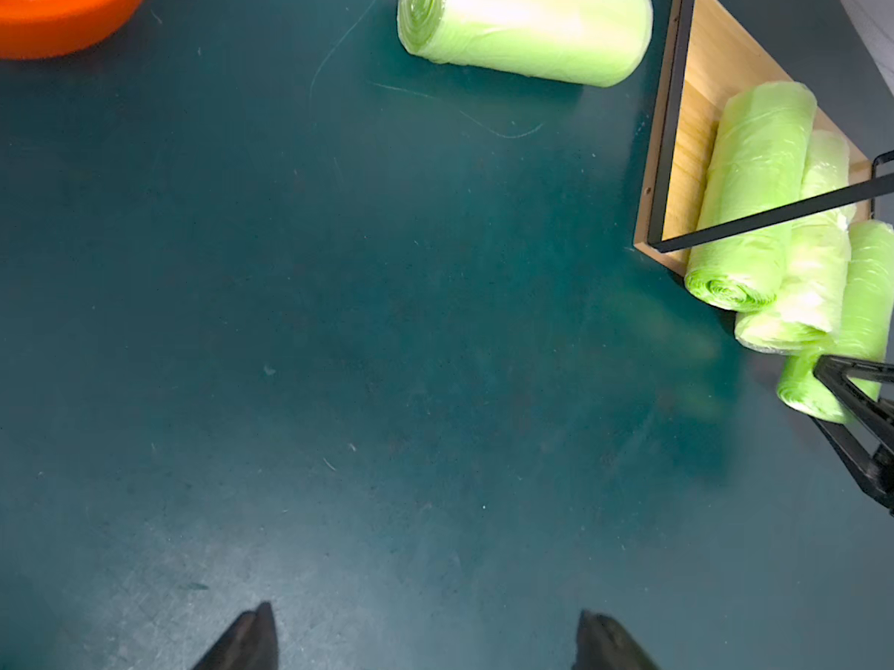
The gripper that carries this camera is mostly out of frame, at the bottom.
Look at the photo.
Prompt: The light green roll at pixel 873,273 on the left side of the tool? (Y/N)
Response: N

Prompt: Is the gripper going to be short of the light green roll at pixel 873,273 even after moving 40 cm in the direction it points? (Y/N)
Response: N

